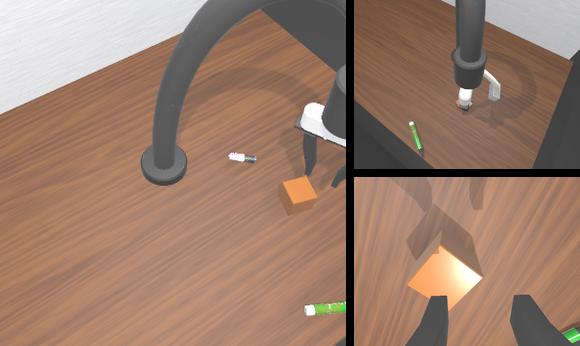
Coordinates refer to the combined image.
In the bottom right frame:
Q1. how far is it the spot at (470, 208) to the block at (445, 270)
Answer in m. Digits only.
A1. 0.066

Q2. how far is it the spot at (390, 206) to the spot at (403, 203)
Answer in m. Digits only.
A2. 0.013

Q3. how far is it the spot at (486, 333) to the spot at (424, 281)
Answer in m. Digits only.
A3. 0.141

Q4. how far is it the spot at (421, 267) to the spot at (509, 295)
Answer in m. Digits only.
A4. 0.122

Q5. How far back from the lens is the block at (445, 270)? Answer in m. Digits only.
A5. 0.139

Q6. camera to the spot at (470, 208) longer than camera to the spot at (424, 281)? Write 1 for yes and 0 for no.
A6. 1

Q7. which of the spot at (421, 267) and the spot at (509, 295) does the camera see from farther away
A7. spot at (509, 295)

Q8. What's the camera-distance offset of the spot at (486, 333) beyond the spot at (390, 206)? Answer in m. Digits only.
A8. 0.079

